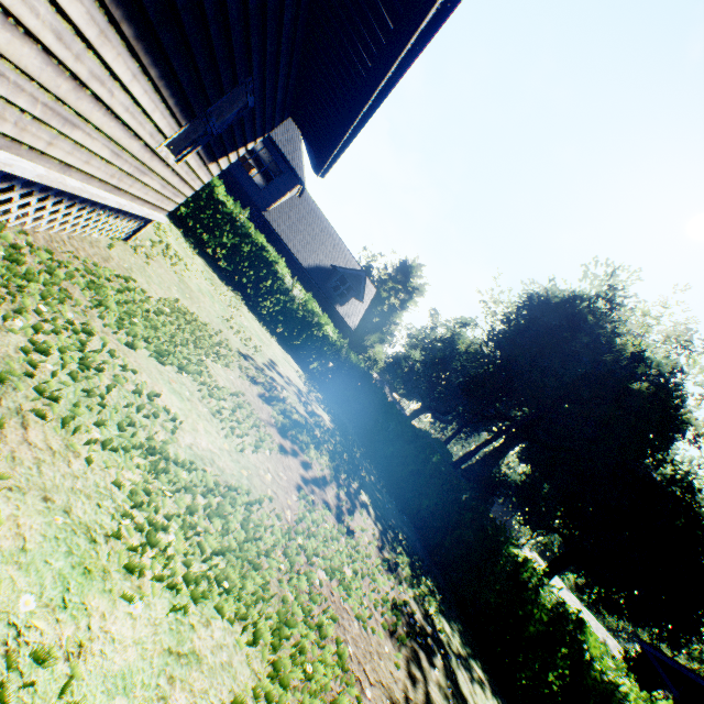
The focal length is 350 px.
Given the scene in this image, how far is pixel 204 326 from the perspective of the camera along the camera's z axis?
771 centimetres

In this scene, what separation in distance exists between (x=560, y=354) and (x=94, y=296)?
42.1 meters

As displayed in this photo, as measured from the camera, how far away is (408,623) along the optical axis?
5.54m

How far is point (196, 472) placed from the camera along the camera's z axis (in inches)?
142

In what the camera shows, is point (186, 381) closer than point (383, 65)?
No

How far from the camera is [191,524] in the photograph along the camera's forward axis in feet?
9.99

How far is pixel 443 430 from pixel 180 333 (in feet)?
251

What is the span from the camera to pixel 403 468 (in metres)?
14.5

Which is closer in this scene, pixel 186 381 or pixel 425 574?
pixel 186 381

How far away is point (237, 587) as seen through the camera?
302cm

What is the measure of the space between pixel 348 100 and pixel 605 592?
196 feet

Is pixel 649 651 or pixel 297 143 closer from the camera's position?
pixel 649 651

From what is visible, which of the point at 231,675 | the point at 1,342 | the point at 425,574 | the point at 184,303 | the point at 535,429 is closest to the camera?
the point at 231,675

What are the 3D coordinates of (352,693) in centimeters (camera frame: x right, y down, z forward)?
(1, 322, 332)

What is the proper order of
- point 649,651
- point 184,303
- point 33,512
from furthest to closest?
1. point 649,651
2. point 184,303
3. point 33,512

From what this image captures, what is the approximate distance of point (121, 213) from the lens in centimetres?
598

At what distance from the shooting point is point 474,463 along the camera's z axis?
4459 cm

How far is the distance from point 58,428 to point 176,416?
144 cm

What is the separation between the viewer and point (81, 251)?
523 cm

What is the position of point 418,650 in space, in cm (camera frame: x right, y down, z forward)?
(97, 436, 514)

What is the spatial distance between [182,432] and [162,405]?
0.38 meters

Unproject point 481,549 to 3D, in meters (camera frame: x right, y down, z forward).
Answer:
(3.62, 5.53, 9.85)

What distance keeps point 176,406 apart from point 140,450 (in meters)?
1.08
